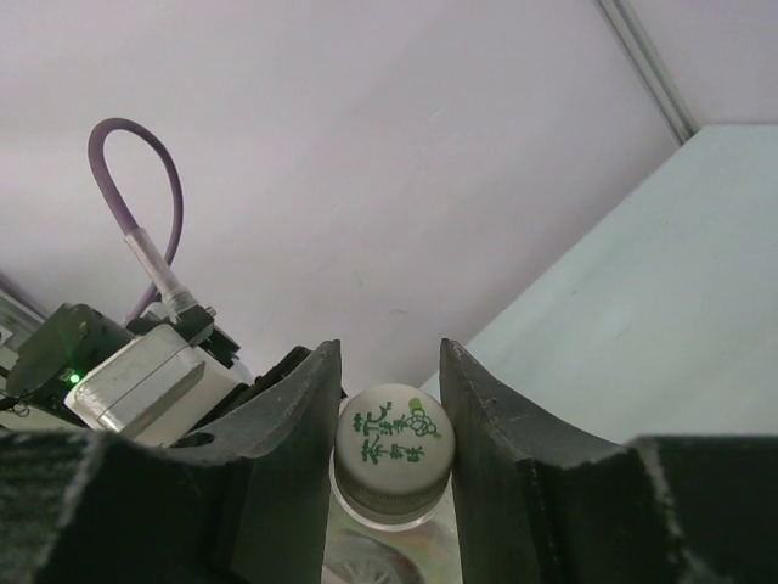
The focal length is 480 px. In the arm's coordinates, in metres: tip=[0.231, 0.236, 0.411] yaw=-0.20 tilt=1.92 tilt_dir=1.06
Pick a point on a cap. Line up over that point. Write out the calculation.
Cap: at (393, 448)
Where the gripper would land: below the image
Error right in the image ≈ 0.001 m
Error up in the image ≈ -0.047 m, ignoring height (the point only appears above the landing spot because of the viewpoint)
Image right, in the arm's axes = (cos(yaw), sin(yaw)) = (cos(-0.20), sin(-0.20)) = (0.980, -0.199)
Image up, in the arm's axes = (-sin(yaw), cos(yaw)) = (0.199, 0.980)
Move = error right × image right + error up × image up = 0.001 × (0.980, -0.199) + (-0.047) × (0.199, 0.980) = (-0.008, -0.046) m
Target = tip + move = (0.231, 0.236) + (-0.008, -0.046) = (0.223, 0.190) m
Distance to move = √((-0.008)² + (-0.046)²) = 0.047 m
Lined up before moving (within 0.02 m)? 0.047 ≥ 0.02, so no
